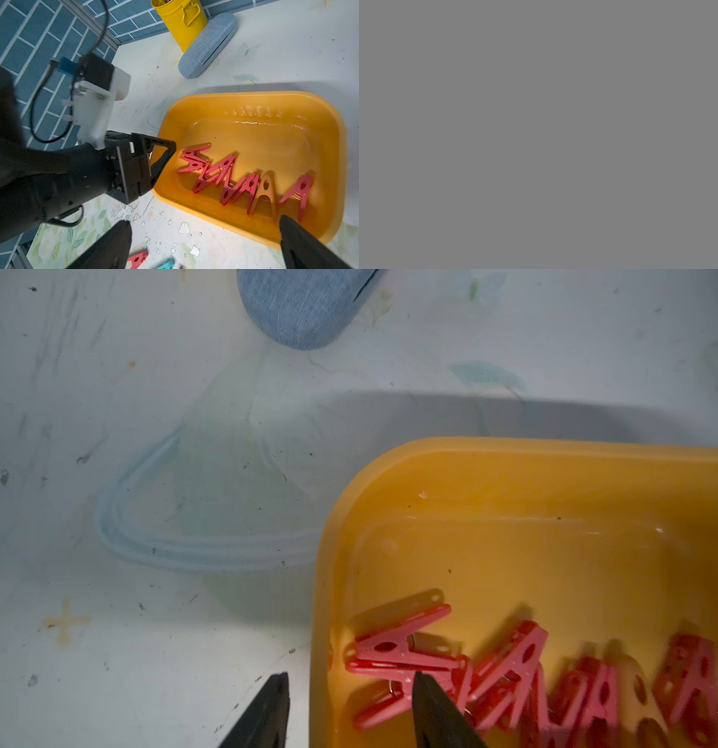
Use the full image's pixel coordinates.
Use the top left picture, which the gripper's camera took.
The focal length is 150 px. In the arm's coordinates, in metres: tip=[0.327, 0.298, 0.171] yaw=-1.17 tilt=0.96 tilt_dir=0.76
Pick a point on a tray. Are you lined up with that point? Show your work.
Tray: at (240, 97)
Where the gripper would land if it went straight down: (248, 216)
Offset right in the image: about 0.014 m, after correcting for the viewing angle (in raw pixels, the point is left of the landing spot)
Offset up in the image: about 0.151 m
Image right, in the arm's axes = (cos(yaw), sin(yaw)) = (cos(-1.17), sin(-1.17)) = (0.390, -0.921)
Image up, in the arm's axes = (-sin(yaw), cos(yaw)) = (0.921, 0.390)
Move = offset right * image right + offset up * image up = 0.014 * (0.390, -0.921) + 0.151 * (0.921, 0.390) = (0.145, 0.046) m
Target = tip + move = (0.327, 0.298) + (0.145, 0.046) = (0.472, 0.344) m
Length of the move = sqrt(0.145^2 + 0.046^2) = 0.152 m
Lined up (within 0.02 m)? 0.152 >= 0.02, so no
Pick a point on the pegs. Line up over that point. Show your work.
Pegs: at (226, 182)
Where the gripper would land if it went straight down: (248, 216)
Offset right in the image: about -0.030 m
Offset up in the image: about 0.045 m
Image right, in the arm's axes = (cos(yaw), sin(yaw)) = (cos(-1.17), sin(-1.17)) = (0.390, -0.921)
Image up, in the arm's axes = (-sin(yaw), cos(yaw)) = (0.921, 0.390)
Move = offset right * image right + offset up * image up = -0.030 * (0.390, -0.921) + 0.045 * (0.921, 0.390) = (0.030, 0.045) m
Target = tip + move = (0.327, 0.298) + (0.030, 0.045) = (0.357, 0.343) m
Length of the move = sqrt(0.030^2 + 0.045^2) = 0.054 m
Lined up before the move (within 0.02 m)? 0.054 >= 0.02, so no
